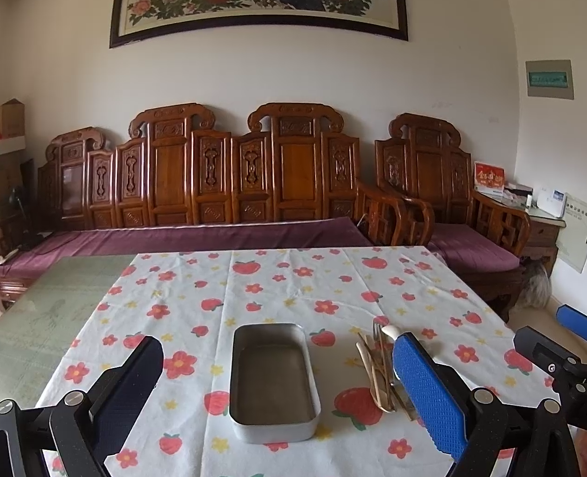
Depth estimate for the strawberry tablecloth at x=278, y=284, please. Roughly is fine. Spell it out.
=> Seventy-two centimetres
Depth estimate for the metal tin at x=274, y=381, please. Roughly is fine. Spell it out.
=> Forty-three centimetres
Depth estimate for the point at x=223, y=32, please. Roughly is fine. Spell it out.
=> One hundred twenty-eight centimetres
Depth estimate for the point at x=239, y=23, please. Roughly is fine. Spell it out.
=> One hundred twenty-six centimetres
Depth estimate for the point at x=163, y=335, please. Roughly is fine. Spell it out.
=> Fifty-two centimetres
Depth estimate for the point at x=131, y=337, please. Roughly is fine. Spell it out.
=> Fifty centimetres
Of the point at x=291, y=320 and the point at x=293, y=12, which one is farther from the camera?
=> The point at x=293, y=12
